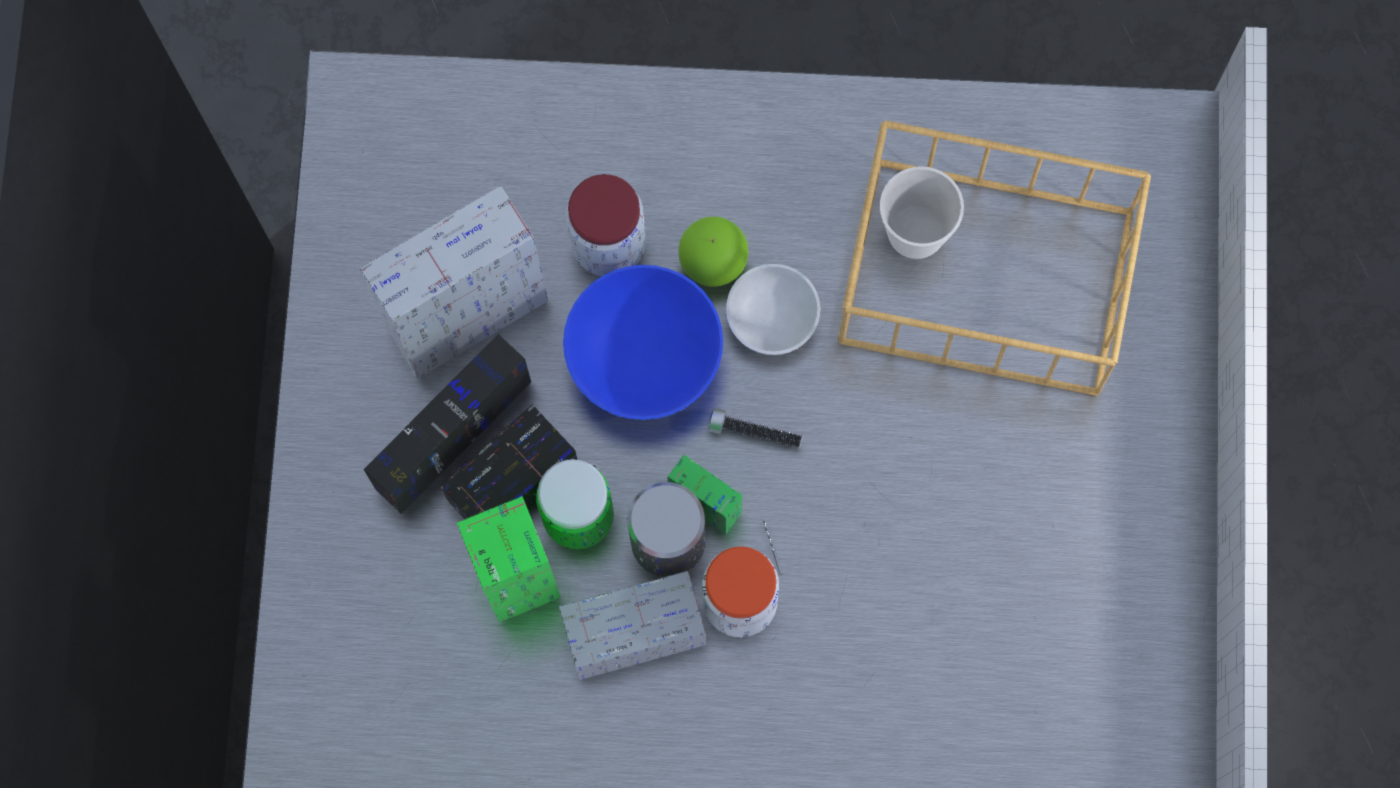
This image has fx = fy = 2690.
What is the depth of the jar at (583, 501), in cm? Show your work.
Actual size ≈ 6.9 cm
Edge pixels: (540, 513), (610, 495)
Apparent size = √((610 - 540)² + (513 - 495)²) = 72 px
Distance = focal length × actual size / apparent size = 2690 × 6.9 / 72 = 257.8 cm
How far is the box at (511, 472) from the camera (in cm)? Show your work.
Actual size ≈ 12.4 cm
Edge pixels: (463, 516), (558, 432)
Apparent size = √((558 - 463)² + (516 - 432)²) = 127 px
Distance = focal length × actual size / apparent size = 2690 × 12.4 / 127 = 262.6 cm
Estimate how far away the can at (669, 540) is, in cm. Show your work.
Actual size ≈ 9.1 cm
Edge pixels: (659, 483), (675, 573)
Apparent size = √((675 - 659)² + (573 - 483)²) = 91 px
Distance = focal length × actual size / apparent size = 2690 × 9.1 / 91 = 269.0 cm
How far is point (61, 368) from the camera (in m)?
2.49
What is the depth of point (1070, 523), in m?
2.67
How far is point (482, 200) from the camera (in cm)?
253.2
